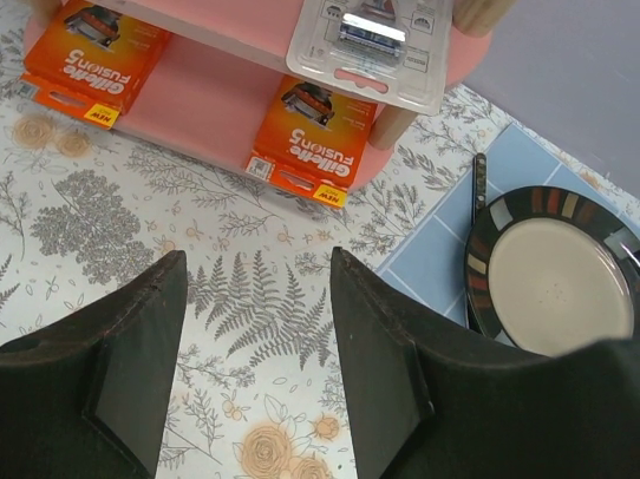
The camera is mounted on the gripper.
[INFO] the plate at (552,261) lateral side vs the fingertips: right
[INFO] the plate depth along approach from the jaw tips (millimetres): 180
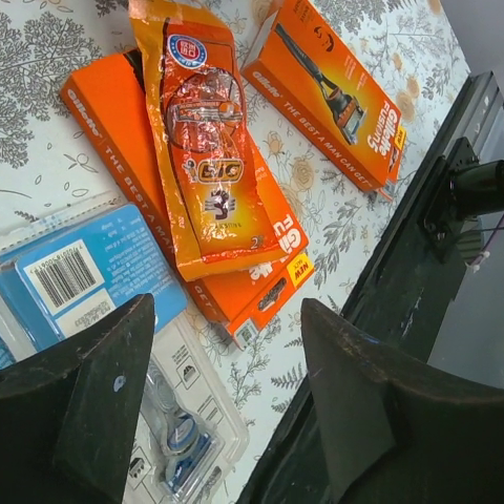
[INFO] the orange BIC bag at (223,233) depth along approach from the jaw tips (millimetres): 85
